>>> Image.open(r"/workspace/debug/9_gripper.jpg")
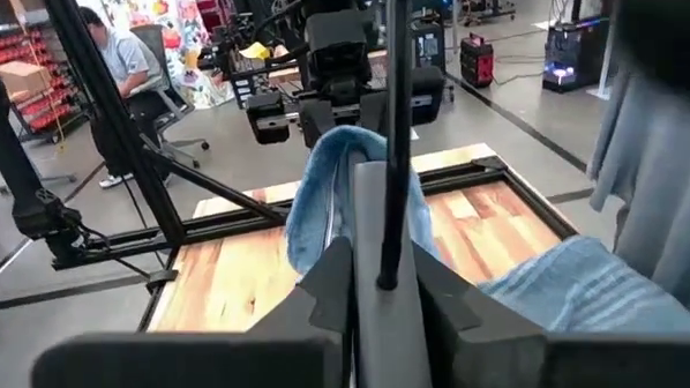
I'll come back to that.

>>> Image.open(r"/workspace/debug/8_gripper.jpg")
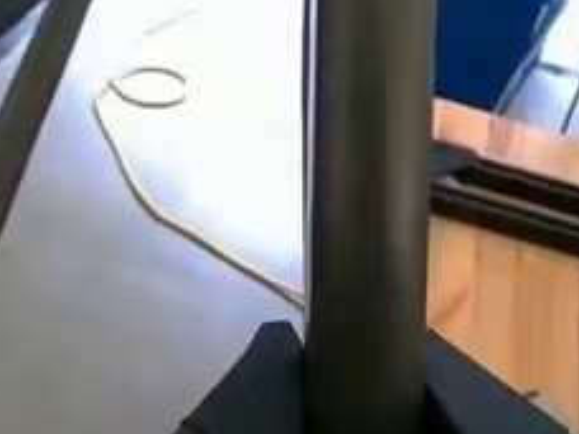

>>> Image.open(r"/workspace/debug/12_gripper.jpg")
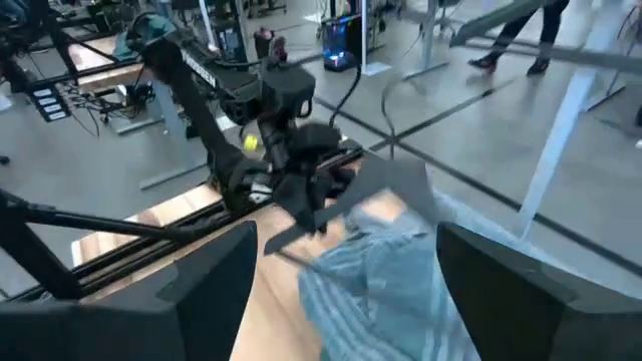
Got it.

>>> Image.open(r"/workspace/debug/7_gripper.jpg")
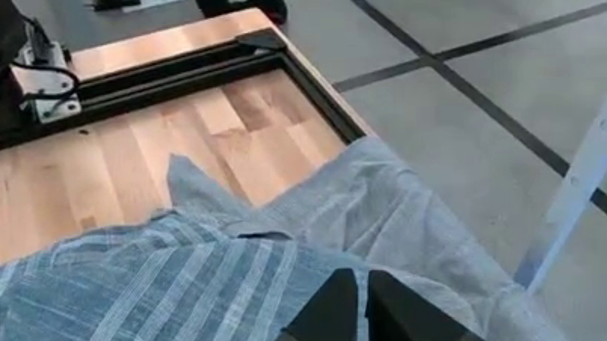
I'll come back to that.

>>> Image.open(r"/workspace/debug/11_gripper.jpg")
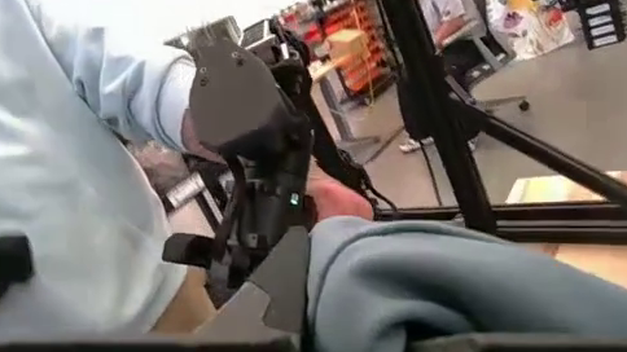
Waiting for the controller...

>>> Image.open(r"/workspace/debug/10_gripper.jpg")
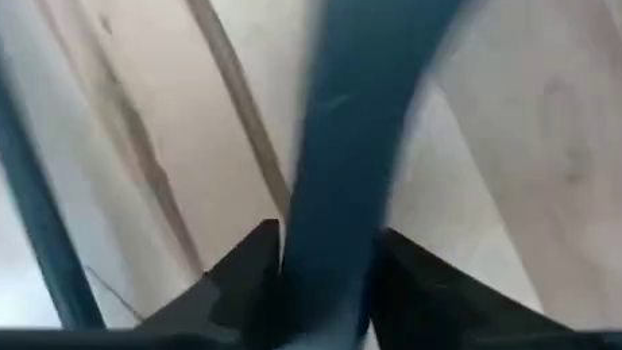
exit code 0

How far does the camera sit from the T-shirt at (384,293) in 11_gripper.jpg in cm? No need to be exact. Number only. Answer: 7
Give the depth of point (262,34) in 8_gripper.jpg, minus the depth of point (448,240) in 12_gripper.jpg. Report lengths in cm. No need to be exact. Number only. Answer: 239
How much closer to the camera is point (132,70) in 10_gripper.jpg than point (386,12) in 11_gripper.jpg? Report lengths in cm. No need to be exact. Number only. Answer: 45
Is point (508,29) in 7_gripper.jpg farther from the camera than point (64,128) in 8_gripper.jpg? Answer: yes
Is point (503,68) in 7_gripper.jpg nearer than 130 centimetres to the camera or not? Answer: no
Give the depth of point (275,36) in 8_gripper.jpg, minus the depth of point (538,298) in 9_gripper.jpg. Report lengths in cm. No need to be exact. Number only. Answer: 194
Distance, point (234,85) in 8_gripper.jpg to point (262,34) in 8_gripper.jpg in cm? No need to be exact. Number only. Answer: 30
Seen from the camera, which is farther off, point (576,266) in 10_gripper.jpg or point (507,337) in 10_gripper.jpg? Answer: point (576,266) in 10_gripper.jpg
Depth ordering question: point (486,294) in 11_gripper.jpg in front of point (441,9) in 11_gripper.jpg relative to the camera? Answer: yes
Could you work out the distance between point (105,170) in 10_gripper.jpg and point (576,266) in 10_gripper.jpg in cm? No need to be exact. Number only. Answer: 13
